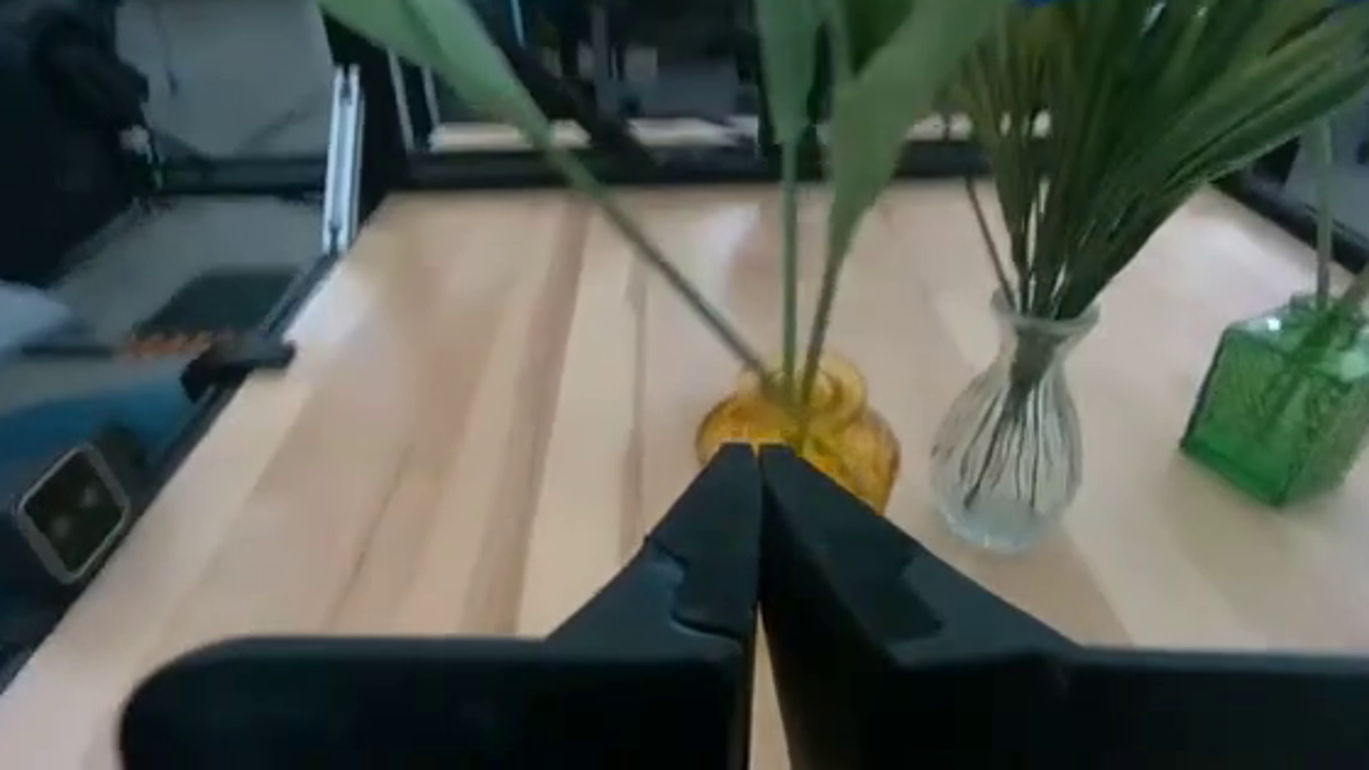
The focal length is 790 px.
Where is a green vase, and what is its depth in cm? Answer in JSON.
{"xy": [1282, 402], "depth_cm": 33.8}
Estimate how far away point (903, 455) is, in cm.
39.2
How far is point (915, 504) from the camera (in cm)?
36.2
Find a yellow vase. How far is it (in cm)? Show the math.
Pixel: (839, 433)
Edges: (722, 399), (895, 443)
Size in the image = √((895 − 722)² + (443 − 399)²) = 179 px
Physical size ≈ 6.6 cm
Distance from the camera = focal length × physical size ÷ size in the image = 790 × 6.6 ÷ 179 = 29.1 cm
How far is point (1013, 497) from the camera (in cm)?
31.8
